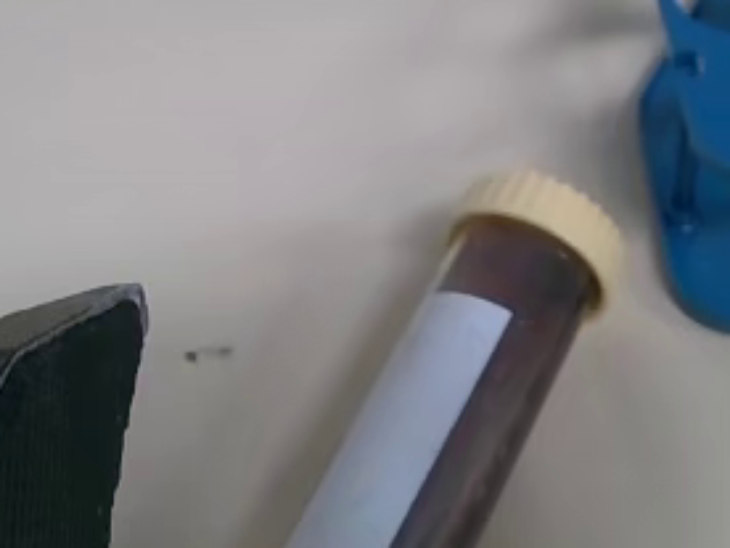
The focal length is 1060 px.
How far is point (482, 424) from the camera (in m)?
0.169
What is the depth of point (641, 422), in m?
0.193
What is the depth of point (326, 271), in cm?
22.3
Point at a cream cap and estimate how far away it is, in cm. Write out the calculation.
Location: (548, 218)
Edges: (471, 190), (623, 270)
Size in pixels = √((623 - 471)² + (270 - 190)²) = 172 px
True size ≈ 3.2 cm
Depth = focal length · true size / size in pixels = 1060 · 3.2 / 172 = 19.7 cm
